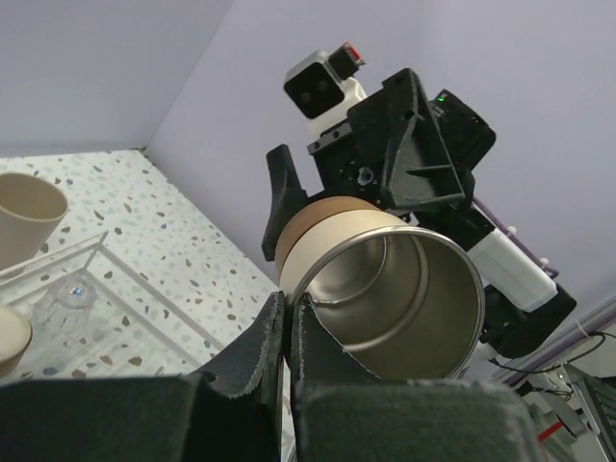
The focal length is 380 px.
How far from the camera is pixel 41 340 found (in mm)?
479

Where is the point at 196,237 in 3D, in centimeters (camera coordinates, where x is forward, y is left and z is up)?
(85.7, 26.8, -0.7)

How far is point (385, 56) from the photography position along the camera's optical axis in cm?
78.1

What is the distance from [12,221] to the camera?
0.44 meters

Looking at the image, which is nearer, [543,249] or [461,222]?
[461,222]

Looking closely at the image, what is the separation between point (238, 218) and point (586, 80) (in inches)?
31.35

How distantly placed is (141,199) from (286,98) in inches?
15.67

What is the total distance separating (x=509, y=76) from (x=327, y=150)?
58.8cm

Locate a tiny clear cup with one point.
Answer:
(72, 294)

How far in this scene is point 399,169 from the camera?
21.9cm

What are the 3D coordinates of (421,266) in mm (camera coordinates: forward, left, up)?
(173, -49, -15)

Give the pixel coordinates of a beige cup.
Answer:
[24,217]

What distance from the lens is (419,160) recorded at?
0.835 feet

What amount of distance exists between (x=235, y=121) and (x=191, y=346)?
547 mm

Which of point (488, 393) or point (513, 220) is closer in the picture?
point (488, 393)

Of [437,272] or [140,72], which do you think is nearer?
[437,272]

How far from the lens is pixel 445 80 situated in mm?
756

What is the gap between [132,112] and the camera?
0.85 m

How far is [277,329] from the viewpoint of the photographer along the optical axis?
103 millimetres
